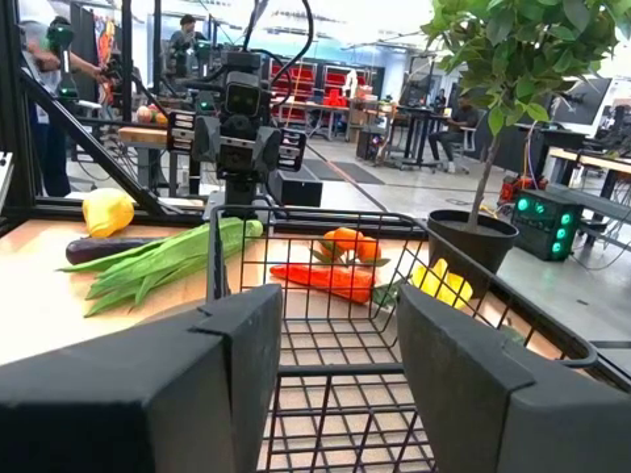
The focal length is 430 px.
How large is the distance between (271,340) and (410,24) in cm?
543.2

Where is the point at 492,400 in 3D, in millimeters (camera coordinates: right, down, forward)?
(26, 24, 62)

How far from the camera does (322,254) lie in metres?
0.68

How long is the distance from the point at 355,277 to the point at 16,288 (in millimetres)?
451

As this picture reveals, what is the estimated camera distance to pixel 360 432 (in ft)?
1.16

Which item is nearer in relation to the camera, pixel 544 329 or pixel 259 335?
pixel 259 335

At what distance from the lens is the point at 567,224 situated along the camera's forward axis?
3302 mm

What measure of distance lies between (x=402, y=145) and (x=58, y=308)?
4989 mm

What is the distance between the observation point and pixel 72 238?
712mm

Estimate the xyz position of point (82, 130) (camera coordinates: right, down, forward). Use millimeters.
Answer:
(-430, -195, 764)

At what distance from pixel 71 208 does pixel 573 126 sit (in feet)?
11.10

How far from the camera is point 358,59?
4902 millimetres

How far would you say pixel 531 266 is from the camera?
3.26 meters

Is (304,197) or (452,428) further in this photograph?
(304,197)

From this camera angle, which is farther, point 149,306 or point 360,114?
point 360,114

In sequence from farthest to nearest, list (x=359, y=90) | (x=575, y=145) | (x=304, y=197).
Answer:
(x=359, y=90) → (x=575, y=145) → (x=304, y=197)

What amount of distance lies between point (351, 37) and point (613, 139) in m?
2.88

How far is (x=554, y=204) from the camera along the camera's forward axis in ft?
10.85

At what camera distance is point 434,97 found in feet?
16.49

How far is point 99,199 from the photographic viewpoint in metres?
0.72

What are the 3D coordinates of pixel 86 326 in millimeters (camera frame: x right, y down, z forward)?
(-259, 102, 468)

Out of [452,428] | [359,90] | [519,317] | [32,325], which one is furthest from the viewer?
[359,90]

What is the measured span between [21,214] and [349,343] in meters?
0.68
